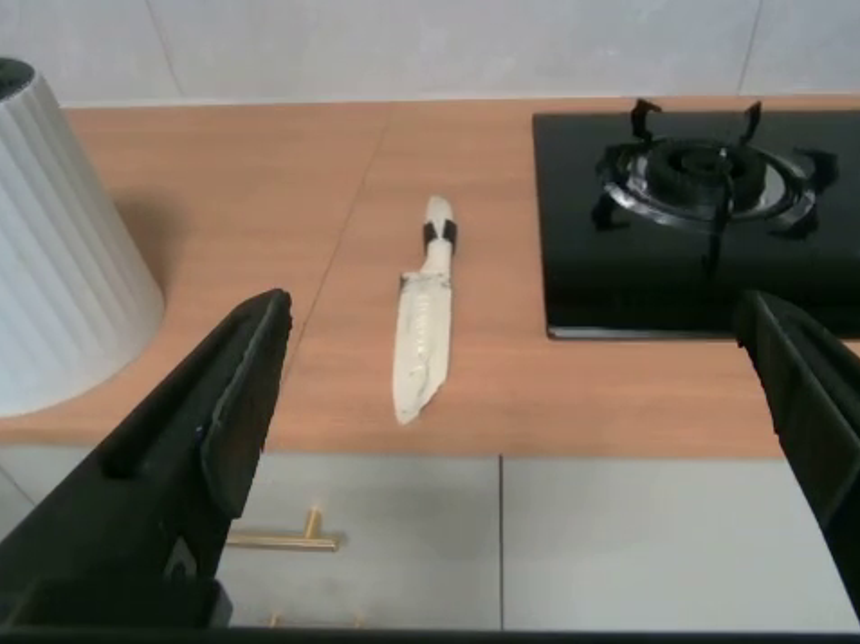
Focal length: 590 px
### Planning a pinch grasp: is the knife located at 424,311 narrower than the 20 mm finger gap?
No.

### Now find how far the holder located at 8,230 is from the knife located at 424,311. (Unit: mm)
273 mm.

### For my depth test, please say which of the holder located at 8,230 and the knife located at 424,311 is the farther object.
The knife.

